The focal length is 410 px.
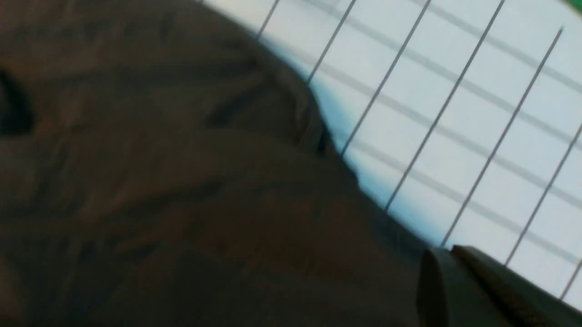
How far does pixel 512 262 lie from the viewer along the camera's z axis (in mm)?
288

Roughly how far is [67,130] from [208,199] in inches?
4.14

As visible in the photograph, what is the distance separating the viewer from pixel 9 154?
27.4cm

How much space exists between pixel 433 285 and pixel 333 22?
228 mm

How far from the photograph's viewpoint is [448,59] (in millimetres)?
288

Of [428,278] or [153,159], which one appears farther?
[153,159]

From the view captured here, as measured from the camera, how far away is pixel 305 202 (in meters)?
0.286

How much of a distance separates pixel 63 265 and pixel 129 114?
0.113 meters

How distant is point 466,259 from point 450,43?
227mm

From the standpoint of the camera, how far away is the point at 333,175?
28.7cm

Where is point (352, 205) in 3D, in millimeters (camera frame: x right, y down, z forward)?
(36, 24, 286)

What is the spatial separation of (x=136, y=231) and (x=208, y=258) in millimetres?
52

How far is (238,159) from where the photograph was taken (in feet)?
0.935

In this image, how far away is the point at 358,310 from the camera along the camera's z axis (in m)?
0.286

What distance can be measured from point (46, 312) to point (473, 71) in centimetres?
33.6

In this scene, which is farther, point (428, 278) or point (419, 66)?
point (419, 66)

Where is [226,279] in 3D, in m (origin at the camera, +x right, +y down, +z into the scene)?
(-0.051, 0.075, 0.287)

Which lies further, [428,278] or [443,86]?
[443,86]

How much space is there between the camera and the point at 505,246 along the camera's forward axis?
288 millimetres

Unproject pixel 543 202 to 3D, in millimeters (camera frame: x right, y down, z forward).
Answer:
(170, 22, 289)

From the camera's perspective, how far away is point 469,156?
0.946ft
